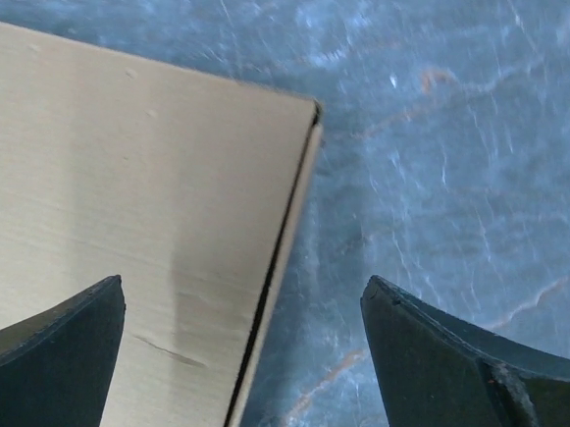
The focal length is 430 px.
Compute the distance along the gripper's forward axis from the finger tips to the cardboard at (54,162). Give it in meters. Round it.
around 0.06 m
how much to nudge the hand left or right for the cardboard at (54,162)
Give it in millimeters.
left by 84 mm
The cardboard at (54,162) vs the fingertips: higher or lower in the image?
higher
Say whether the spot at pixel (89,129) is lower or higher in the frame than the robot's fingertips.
higher
